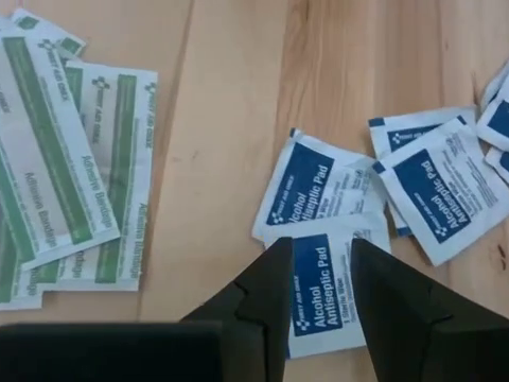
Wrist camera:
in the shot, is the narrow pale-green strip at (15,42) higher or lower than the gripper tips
The narrow pale-green strip at (15,42) is higher in the shot.
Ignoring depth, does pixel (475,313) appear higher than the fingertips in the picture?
No.
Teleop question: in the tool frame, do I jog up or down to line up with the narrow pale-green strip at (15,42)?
Shift up.
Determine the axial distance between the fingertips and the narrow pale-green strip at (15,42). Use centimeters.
I'd say 5.1 cm.
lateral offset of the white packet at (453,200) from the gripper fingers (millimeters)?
I'd say 60 mm right.
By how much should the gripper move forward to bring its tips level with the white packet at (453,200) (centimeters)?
4.2 cm more.
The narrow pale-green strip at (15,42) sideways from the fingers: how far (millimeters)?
Close to 119 mm left.
